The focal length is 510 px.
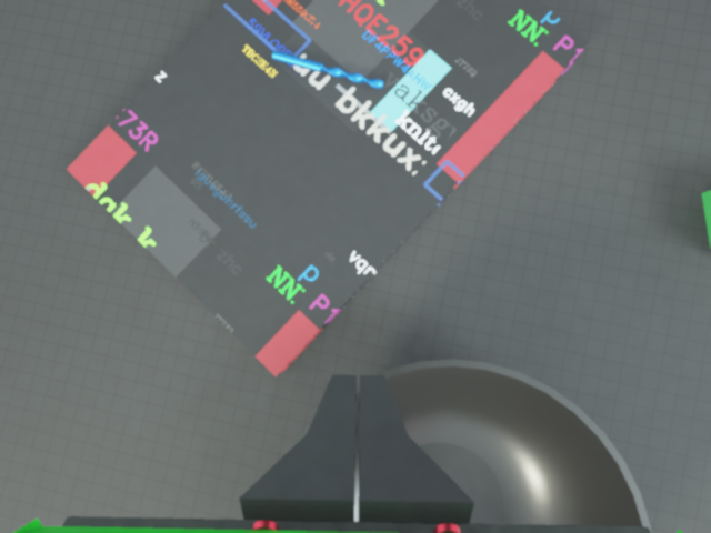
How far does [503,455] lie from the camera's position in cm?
26.9

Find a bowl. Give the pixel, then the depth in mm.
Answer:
(512, 446), 265 mm

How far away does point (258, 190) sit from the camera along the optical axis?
0.280 m

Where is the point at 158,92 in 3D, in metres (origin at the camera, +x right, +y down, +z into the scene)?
(-0.111, -0.098, 0.289)

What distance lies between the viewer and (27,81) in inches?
12.30

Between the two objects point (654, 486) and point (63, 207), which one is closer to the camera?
point (654, 486)

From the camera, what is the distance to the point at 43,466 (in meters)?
0.291

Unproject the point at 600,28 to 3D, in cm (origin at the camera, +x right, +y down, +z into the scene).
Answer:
(13.9, -13.5, 29.1)

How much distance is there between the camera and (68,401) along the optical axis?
0.293 m

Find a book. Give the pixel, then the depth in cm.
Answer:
(314, 149), 28.0 cm

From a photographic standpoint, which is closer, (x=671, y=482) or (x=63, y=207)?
(x=671, y=482)

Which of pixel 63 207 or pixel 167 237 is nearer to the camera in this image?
pixel 167 237

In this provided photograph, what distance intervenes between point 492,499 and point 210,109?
260mm

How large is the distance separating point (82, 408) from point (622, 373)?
300 mm

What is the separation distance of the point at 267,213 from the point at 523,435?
0.177 meters

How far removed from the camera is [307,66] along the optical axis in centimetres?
28.0

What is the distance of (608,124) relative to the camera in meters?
0.286

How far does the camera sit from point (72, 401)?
0.293 m

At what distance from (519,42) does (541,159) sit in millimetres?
64
